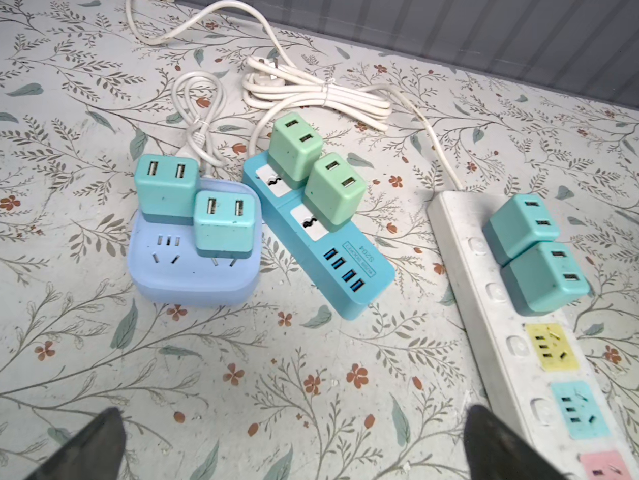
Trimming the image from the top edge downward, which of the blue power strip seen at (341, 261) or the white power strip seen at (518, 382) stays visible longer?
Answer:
the white power strip
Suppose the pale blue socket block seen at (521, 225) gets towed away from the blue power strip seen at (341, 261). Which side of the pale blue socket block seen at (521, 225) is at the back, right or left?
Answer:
left
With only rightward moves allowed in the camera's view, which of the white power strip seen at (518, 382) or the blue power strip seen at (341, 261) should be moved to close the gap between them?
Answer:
the blue power strip
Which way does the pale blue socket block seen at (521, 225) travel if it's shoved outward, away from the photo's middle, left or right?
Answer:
right
